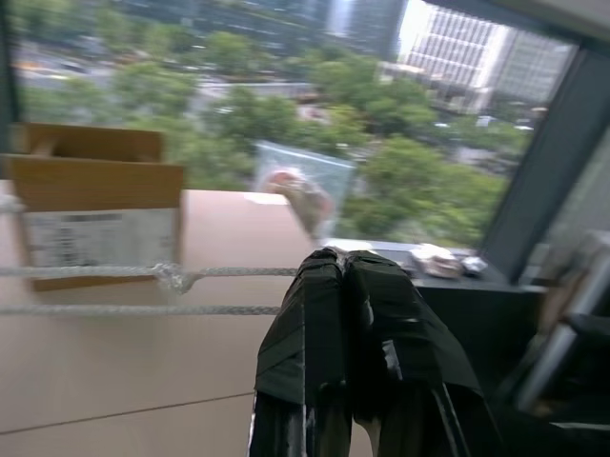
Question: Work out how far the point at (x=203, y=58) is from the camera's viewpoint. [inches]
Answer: ~34.7 inches.

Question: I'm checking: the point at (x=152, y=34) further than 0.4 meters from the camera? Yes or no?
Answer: Yes.

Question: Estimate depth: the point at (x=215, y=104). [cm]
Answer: ~92.6 centimeters.

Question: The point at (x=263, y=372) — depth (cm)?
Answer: ~6.0 centimeters.

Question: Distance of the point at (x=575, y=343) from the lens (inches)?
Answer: ~34.3 inches.

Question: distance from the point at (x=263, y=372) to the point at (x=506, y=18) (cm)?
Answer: ~101.5 centimeters.

